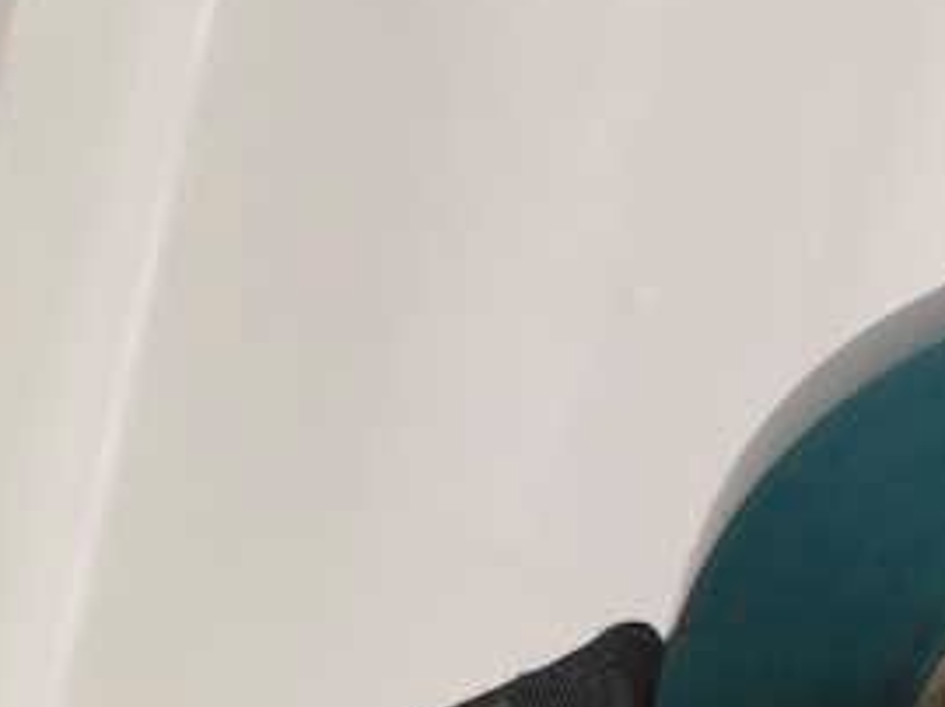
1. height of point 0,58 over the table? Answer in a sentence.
It's 4.4 cm up.
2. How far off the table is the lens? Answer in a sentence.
The camera is at 41.1 cm.
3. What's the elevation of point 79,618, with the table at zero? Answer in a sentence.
Its height is 0.0 cm.
